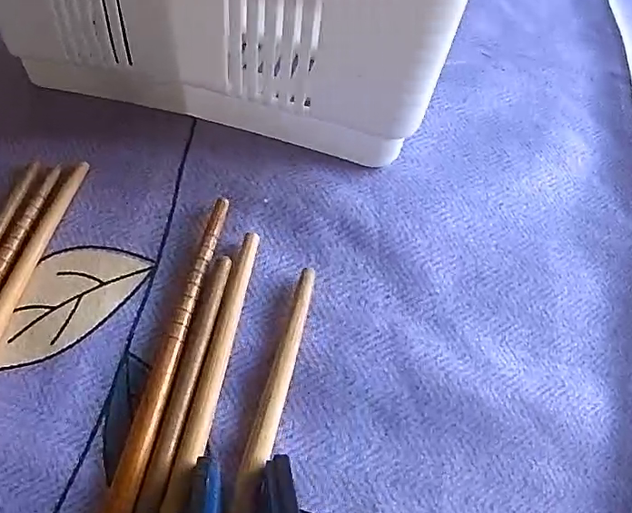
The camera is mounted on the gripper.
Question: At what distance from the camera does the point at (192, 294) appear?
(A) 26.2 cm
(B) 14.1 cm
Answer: B

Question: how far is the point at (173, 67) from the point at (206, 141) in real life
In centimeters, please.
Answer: 2.6 cm.

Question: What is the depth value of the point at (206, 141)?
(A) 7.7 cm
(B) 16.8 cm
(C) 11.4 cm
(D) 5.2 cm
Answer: B

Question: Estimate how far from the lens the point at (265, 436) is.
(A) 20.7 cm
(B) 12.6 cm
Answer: B

